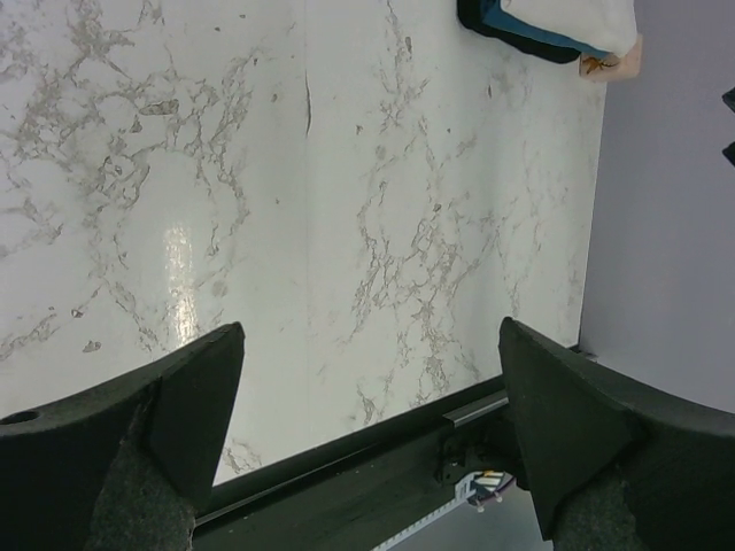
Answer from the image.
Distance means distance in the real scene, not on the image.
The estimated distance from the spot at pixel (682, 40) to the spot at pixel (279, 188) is 0.652 m.
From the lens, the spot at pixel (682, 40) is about 0.645 m away.
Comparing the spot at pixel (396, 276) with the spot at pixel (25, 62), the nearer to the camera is the spot at pixel (25, 62).
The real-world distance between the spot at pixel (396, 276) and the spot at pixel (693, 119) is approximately 0.527 m.
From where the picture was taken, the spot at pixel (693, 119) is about 0.646 m away.
